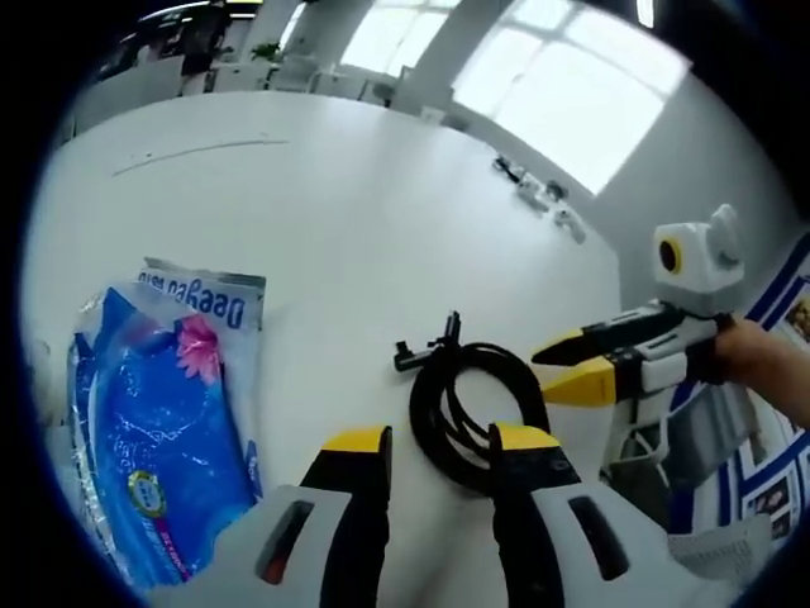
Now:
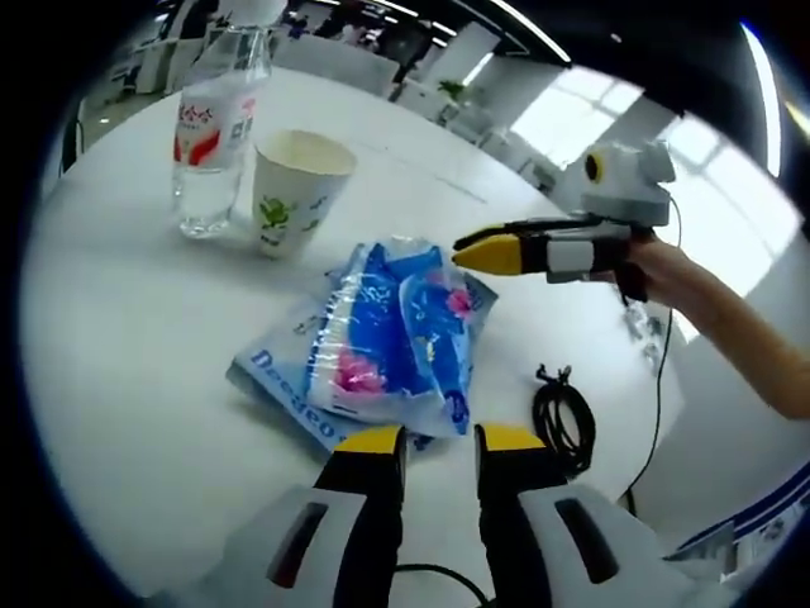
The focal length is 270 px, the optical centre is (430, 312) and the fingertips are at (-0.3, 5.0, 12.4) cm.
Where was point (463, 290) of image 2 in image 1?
[193, 312]
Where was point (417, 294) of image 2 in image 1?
[110, 396]
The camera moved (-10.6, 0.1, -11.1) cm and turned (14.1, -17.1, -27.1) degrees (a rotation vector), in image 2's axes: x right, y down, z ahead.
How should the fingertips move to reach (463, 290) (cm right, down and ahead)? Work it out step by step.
Match in image 1: (193, 312)
Lens distortion: too large to triangulate
Depth ≈ 24.1 cm
Right of the camera = (x - centre x) × depth / focal length = (463 - 430) × 24.1 / 270 = 2.9 cm
Down from the camera = (y - centre y) × depth / focal length = (290 - 312) × 24.1 / 270 = -2.0 cm
Offset = (right, down, depth) - fingertips = (2.9, -2.0, 24.1) - (-0.3, 5.0, 12.4) = (3.2, -7.0, 11.7) cm
Between the fingers? no
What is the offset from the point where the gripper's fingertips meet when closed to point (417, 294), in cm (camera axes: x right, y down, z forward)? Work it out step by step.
Match in image 1: (110, 396)
Lens distortion: too large to triangulate
Depth ≈ 19.1 cm
Right of the camera = (x - centre x) × depth / focal length = (417 - 430) × 19.1 / 270 = -0.9 cm
Down from the camera = (y - centre y) × depth / focal length = (294 - 312) × 19.1 / 270 = -1.3 cm
Offset = (right, down, depth) - fingertips = (-0.9, -1.3, 19.1) - (-0.3, 5.0, 12.4) = (-0.6, -6.3, 6.7) cm
Between the fingers? no
